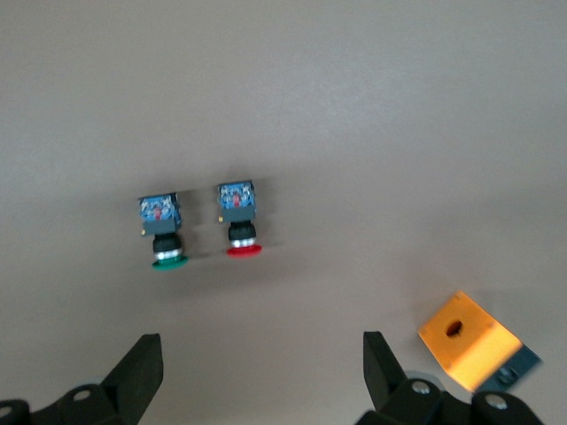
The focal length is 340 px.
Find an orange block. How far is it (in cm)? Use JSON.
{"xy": [463, 336], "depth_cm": 35.0}
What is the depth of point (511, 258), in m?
0.391
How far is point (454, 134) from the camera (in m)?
0.361
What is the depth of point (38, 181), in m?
0.365
